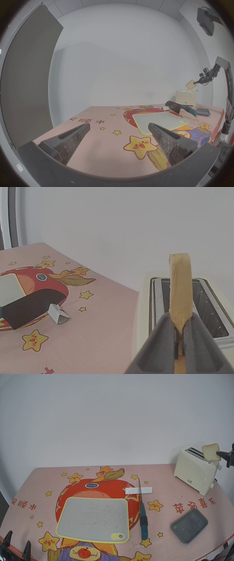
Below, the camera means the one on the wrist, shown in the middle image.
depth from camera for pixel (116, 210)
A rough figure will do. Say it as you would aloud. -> forty-four centimetres
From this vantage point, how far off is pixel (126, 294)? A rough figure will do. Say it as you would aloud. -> fifty centimetres
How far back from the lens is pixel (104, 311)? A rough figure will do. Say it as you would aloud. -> forty-four centimetres
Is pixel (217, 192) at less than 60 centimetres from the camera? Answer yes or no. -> yes
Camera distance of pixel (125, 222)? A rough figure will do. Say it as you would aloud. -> forty-three centimetres
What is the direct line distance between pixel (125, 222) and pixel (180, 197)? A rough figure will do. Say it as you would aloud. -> nineteen centimetres
